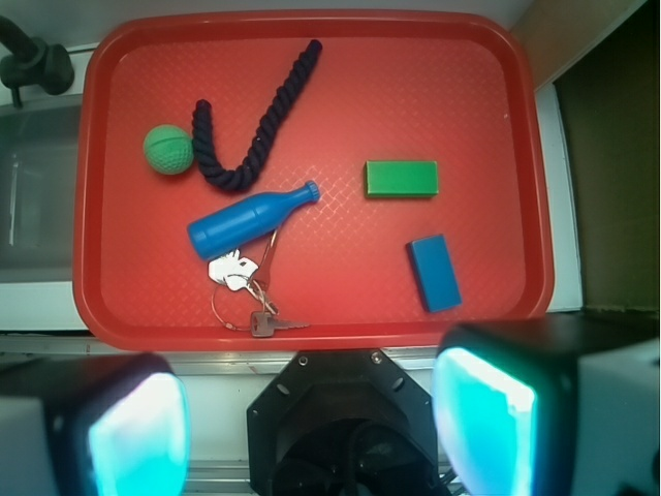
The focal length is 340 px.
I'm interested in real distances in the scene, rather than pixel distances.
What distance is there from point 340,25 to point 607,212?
0.305m

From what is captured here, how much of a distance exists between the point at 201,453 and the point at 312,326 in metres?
0.151

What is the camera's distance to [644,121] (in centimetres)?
24.0

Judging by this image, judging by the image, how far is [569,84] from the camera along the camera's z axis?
312 millimetres

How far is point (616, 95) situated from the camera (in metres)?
0.263

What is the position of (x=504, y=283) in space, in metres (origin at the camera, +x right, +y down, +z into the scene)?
(0.173, 0.028, 0.303)

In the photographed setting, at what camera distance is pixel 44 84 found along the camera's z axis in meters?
0.315

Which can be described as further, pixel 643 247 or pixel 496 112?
pixel 496 112

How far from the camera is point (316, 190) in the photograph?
296 millimetres

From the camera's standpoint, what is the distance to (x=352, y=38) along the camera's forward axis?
32.7 centimetres

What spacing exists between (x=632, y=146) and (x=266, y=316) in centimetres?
34.0

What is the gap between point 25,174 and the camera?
1.063ft

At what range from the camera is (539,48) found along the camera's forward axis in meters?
0.298

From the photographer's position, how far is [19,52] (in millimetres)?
283

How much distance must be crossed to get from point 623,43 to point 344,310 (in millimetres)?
326

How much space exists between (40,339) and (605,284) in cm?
53.5

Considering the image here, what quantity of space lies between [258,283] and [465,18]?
325mm

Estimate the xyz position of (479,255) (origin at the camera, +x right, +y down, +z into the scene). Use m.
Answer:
(0.150, 0.003, 0.304)

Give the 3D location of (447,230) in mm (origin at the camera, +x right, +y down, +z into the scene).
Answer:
(121, -20, 305)
